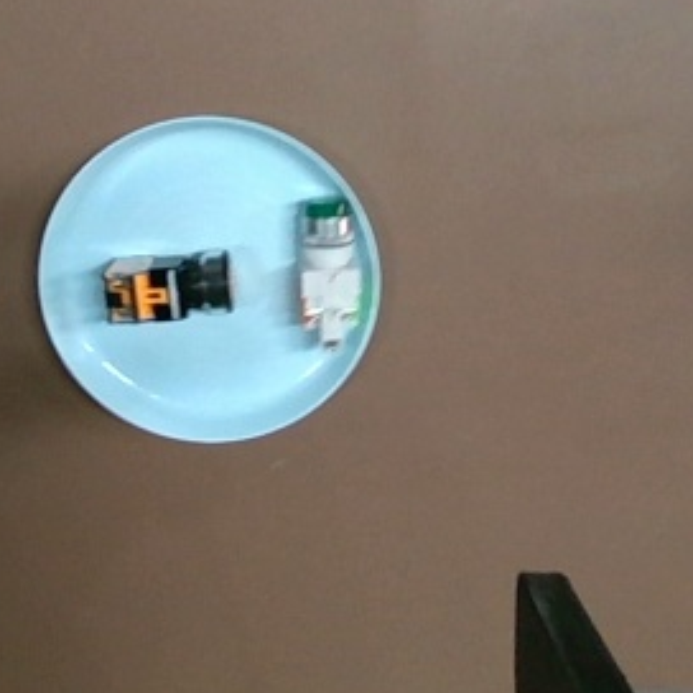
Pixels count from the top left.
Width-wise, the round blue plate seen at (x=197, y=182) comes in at 18.6cm.
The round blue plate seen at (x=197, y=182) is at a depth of 54.0cm.
